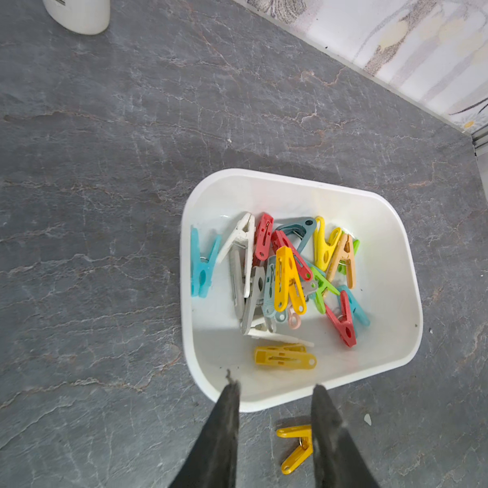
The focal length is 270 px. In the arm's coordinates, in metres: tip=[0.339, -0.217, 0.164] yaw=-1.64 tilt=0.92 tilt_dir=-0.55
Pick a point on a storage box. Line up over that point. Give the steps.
Storage box: pixel (282, 181)
Where the gripper would land: (198, 370)
Gap right in the picture ≈ 0.061 m
Gap up in the picture ≈ 0.138 m
Picture right, in the arm's axes = (cos(yaw), sin(yaw)) = (cos(-1.64), sin(-1.64)) = (-0.069, -0.998)
Picture up, in the arm's axes = (-sin(yaw), cos(yaw)) = (0.998, -0.069)
Move = gap right × picture right + gap up × picture up = 0.061 × (-0.069, -0.998) + 0.138 × (0.998, -0.069) = (0.134, -0.070) m
New position = tip + move = (0.339, -0.217) + (0.134, -0.070) = (0.473, -0.287) m
Length of the move = √(0.134² + (-0.070)²) = 0.151 m
Lined up to begin with (within 0.02 m)? 0.151 ≥ 0.02, so no
